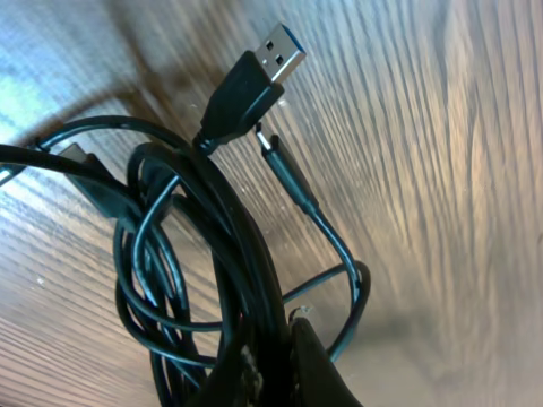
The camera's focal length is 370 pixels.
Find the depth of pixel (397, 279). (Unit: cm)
~25.6 cm
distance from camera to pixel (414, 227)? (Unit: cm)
~22.5 cm
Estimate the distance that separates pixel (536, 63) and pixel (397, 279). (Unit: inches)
~6.0 in
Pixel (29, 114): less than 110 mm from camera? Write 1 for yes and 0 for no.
0
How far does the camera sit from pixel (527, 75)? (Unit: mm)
~170 mm
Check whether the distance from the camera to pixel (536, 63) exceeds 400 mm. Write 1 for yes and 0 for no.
0
